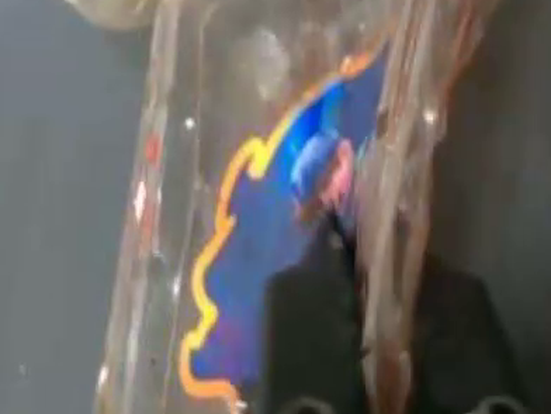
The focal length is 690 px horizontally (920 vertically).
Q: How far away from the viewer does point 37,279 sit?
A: 26.1 centimetres
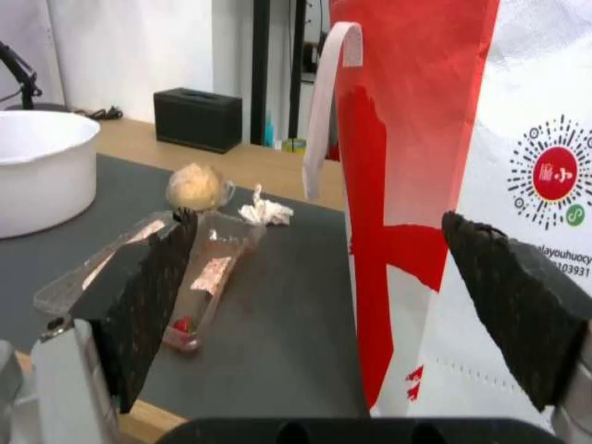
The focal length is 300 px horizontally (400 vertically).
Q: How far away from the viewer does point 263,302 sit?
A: 37.8 centimetres
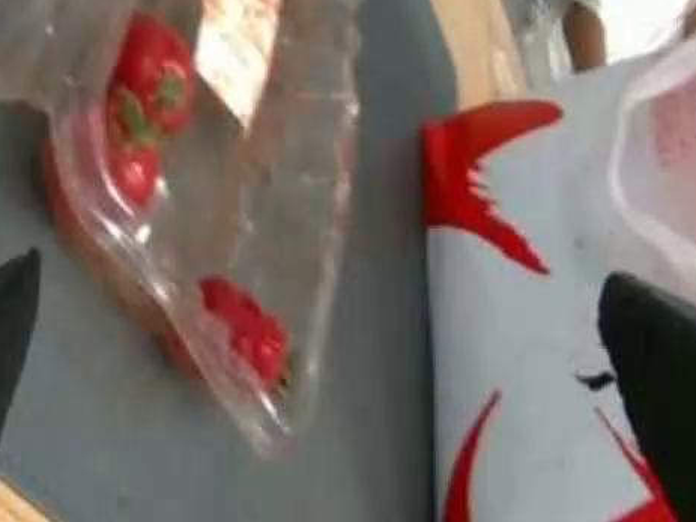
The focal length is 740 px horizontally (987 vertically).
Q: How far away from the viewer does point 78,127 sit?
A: 13.9 centimetres
